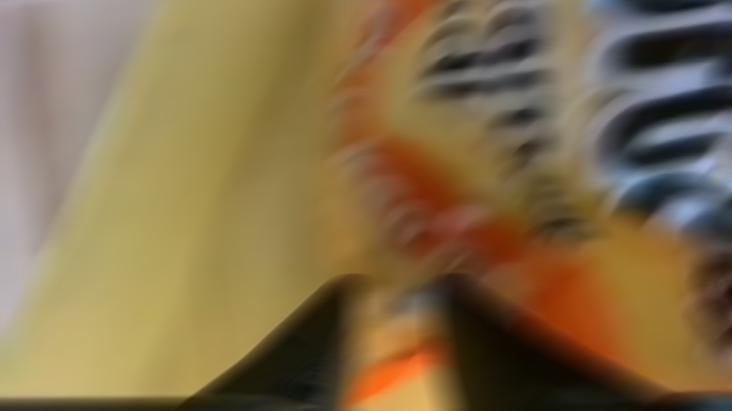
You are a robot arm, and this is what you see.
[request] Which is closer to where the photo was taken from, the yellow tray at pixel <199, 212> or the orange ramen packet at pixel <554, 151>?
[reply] The orange ramen packet.
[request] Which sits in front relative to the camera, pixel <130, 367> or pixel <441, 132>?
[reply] Pixel <441, 132>.
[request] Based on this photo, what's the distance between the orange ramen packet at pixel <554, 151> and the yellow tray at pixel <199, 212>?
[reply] ~104 mm.
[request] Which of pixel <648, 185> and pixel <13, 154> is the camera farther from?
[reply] Pixel <13, 154>.
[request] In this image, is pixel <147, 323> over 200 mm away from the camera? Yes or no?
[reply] No.
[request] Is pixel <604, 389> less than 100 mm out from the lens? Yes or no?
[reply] Yes.
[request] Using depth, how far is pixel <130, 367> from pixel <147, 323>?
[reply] ~14 mm.
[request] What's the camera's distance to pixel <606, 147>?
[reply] ~62 mm.
